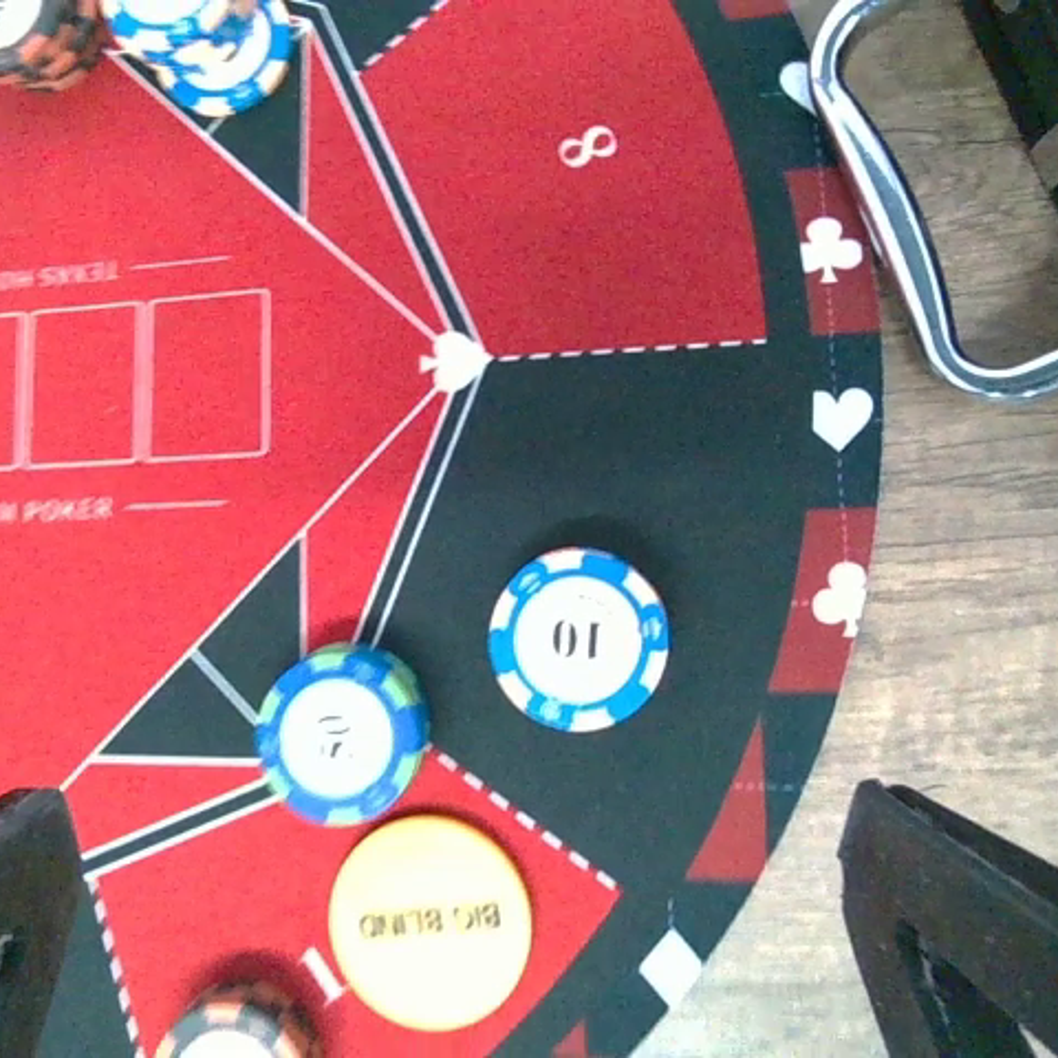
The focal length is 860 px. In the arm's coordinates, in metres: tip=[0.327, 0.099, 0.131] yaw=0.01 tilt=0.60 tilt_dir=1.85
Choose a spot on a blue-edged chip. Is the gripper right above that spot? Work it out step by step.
Blue-edged chip: pixel (576, 640)
Spot straight below the gripper: (543, 736)
Gap right in the picture ≈ 0.009 m
Gap up in the picture ≈ 0.023 m
Picture right, in the arm's axes = (cos(yaw), sin(yaw)) = (cos(0.01), sin(0.01)) = (1.000, 0.010)
Picture up, in the arm's axes = (-sin(yaw), cos(yaw)) = (-0.010, 1.000)
Move = gap right × picture right + gap up × picture up = 0.009 × (1.000, 0.010) + 0.023 × (-0.010, 1.000) = (0.009, 0.023) m
Target = tip + move = (0.327, 0.099) + (0.009, 0.023) = (0.336, 0.122) m
Length of the move = √(0.009² + 0.023²) = 0.025 m
Lined up (within 0.02 m)? 0.025 ≥ 0.02, so no
